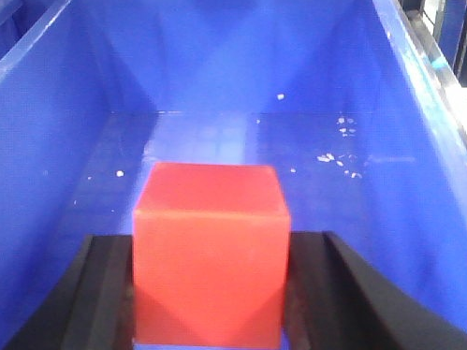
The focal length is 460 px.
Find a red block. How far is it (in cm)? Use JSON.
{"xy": [211, 249], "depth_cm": 10.5}
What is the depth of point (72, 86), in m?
0.505
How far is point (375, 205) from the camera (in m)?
0.428
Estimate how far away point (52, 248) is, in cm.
44.3
